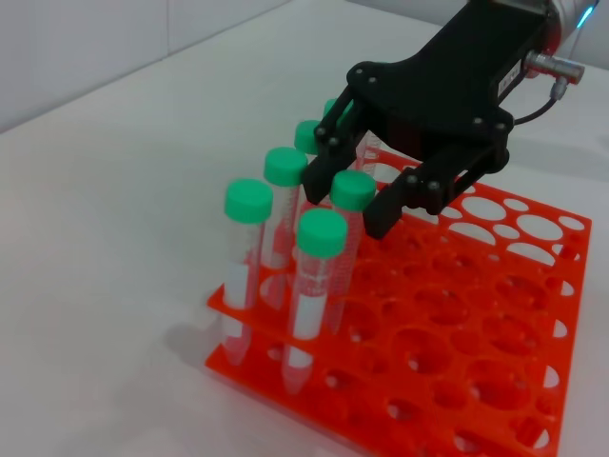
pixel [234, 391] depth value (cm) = 30.8
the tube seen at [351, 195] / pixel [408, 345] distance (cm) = 8.8
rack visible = true
